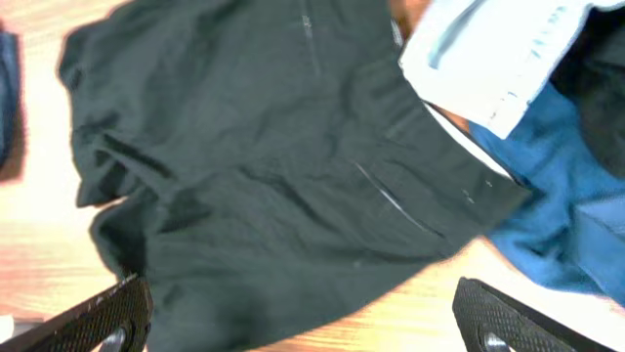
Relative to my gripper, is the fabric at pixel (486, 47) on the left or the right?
The side of the gripper that the fabric at pixel (486, 47) is on is the right.
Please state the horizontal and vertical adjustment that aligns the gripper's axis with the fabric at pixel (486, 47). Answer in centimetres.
The in-plane displacement from the gripper axis to the fabric at pixel (486, 47) amounts to 17.2 centimetres right and 5.7 centimetres up.
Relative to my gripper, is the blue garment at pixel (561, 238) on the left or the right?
The side of the gripper that the blue garment at pixel (561, 238) is on is the right.
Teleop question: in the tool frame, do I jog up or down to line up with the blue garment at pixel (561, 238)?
In the tool frame, the vertical direction toward the blue garment at pixel (561, 238) is down.
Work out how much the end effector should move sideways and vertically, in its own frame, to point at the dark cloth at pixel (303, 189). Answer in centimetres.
The sideways and vertical offset from the gripper's axis to the dark cloth at pixel (303, 189) is 0.9 centimetres left and 10.3 centimetres down.
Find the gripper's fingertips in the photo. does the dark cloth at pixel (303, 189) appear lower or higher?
The dark cloth at pixel (303, 189) is higher in the photo.
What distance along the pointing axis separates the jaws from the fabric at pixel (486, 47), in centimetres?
In the gripper's forward direction, the gap from the tips to the fabric at pixel (486, 47) measures 26.1 centimetres.
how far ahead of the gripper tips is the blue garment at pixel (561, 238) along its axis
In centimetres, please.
The approach-axis offset between the TCP and the blue garment at pixel (561, 238) is 18.3 centimetres.
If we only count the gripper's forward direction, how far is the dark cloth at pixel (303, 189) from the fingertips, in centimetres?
The remaining forward travel before the fingers are even with the dark cloth at pixel (303, 189) is 27.0 centimetres.
